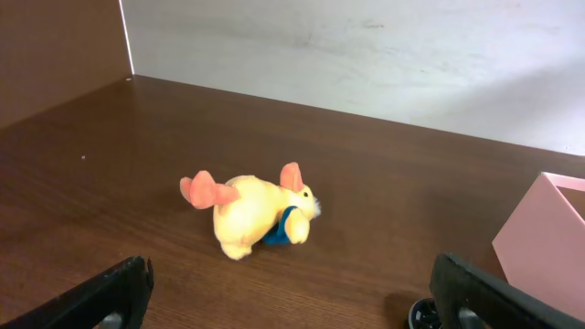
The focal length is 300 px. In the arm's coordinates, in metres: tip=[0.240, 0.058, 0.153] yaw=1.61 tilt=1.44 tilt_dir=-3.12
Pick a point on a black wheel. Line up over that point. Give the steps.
Black wheel: pixel (422, 313)
Going straight down, the gripper lands: below the picture
Error right in the picture: about 0.116 m
Error up in the picture: about 0.069 m
Picture right, in the arm's axes = (cos(yaw), sin(yaw)) = (cos(1.61), sin(1.61)) = (-0.039, 0.999)
Picture up, in the arm's axes = (-sin(yaw), cos(yaw)) = (-0.999, -0.039)
Move = error right * picture right + error up * picture up = 0.116 * (-0.039, 0.999) + 0.069 * (-0.999, -0.039) = (-0.073, 0.113) m
Target = tip + move = (0.240, 0.058) + (-0.073, 0.113) = (0.167, 0.171) m
Length of the move = sqrt((-0.073)^2 + 0.113^2) = 0.135 m
Lined up before moving (within 0.02 m)? 0.135 >= 0.02, so no
